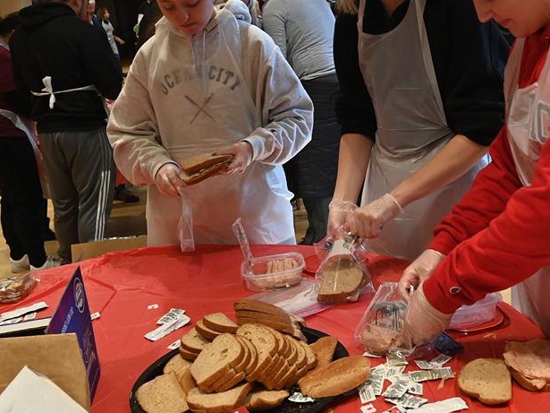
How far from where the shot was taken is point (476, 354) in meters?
1.30

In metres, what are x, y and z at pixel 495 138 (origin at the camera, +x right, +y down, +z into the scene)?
(0.48, -0.15, 1.49)

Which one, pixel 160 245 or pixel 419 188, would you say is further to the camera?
pixel 160 245

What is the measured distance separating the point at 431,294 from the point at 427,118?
2.29 ft

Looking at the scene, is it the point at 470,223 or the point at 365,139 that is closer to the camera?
the point at 470,223

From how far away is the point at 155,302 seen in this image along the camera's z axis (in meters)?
1.77

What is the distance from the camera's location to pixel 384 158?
6.36ft

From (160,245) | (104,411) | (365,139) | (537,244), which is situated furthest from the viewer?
(160,245)

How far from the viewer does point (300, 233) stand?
4.78 meters

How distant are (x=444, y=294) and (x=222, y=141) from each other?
1171mm

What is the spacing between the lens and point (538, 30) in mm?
1225

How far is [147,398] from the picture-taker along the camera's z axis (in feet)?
4.18

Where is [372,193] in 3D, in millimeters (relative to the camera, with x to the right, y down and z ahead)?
(283, -36, 2047)

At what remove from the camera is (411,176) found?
1.70 meters

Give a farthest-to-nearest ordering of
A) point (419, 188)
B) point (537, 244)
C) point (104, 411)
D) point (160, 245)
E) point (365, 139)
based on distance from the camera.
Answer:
1. point (160, 245)
2. point (365, 139)
3. point (419, 188)
4. point (104, 411)
5. point (537, 244)

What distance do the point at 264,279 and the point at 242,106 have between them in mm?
680

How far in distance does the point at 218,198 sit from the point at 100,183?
193 cm

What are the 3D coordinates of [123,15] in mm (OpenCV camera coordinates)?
(-5897, -7527, 28728)

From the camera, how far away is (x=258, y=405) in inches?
46.7

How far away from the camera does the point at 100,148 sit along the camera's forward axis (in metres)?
4.02

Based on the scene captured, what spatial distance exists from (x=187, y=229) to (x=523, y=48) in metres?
1.18

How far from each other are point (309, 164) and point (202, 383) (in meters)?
3.08

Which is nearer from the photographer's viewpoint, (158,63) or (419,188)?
(419,188)
